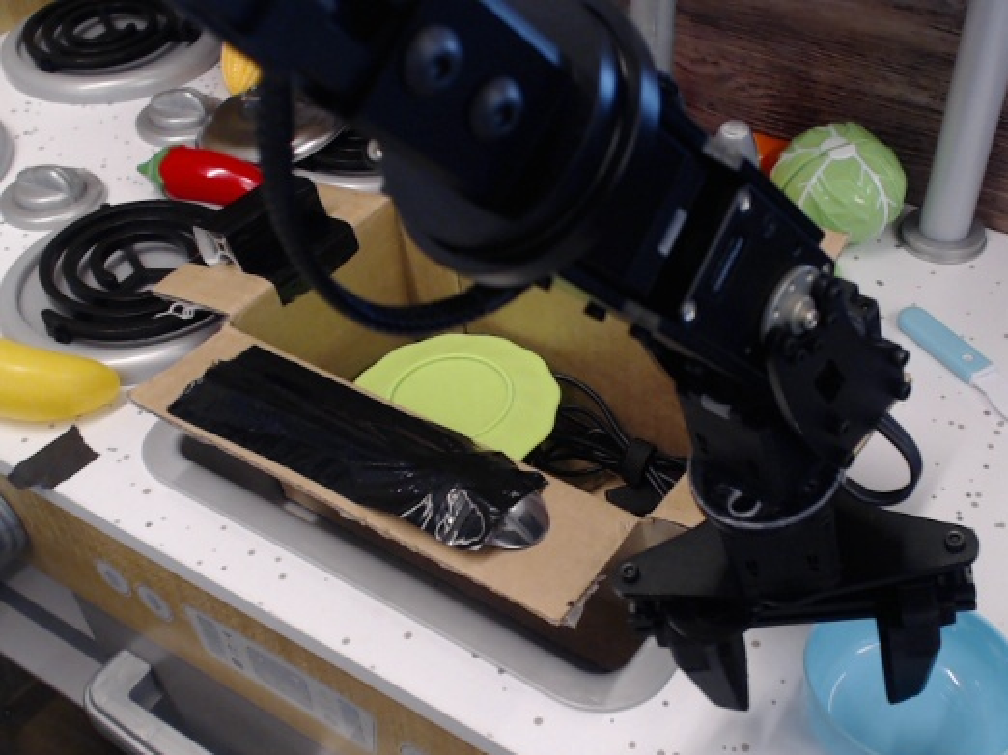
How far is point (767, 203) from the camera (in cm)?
21.8
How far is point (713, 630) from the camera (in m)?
0.34
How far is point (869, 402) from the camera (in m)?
0.28
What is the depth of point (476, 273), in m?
0.18
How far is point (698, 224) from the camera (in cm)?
21.6
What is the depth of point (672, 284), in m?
0.22
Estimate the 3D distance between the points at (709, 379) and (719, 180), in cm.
6.5
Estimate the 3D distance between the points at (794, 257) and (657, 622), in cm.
15.2
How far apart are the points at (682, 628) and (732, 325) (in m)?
0.14
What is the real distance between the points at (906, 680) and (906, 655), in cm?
1.7
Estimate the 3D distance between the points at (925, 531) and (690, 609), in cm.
7.1
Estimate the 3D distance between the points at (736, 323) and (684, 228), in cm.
2.4
